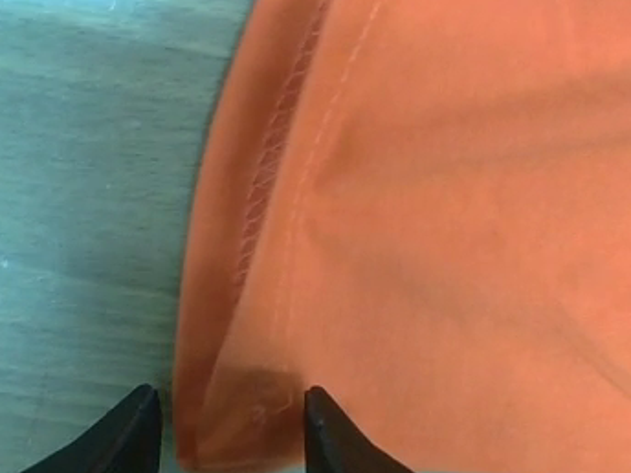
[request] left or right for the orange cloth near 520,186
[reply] Right, no doubt.
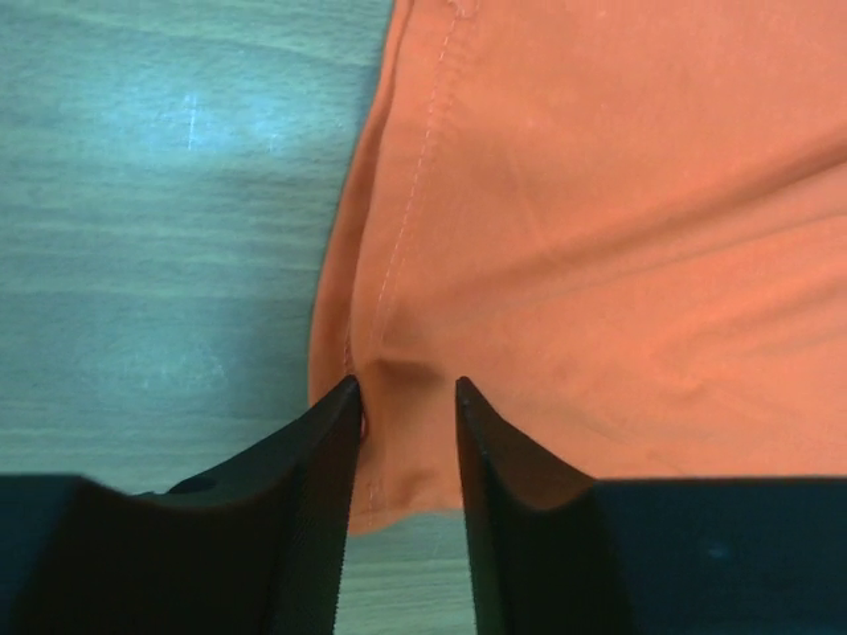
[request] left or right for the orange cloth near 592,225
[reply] Right, no doubt.
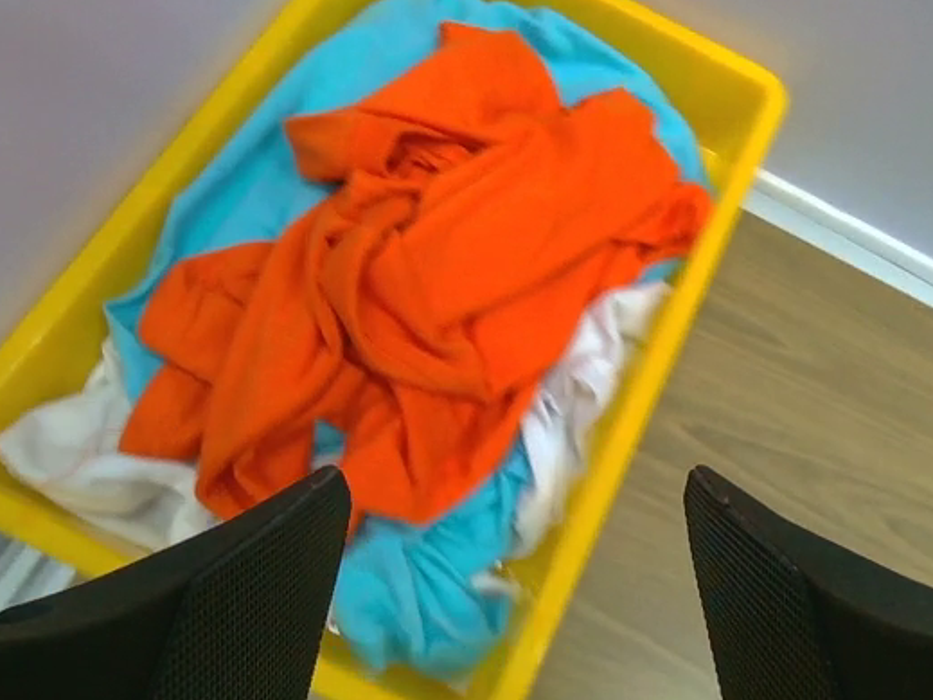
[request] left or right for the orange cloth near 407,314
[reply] Left, no doubt.
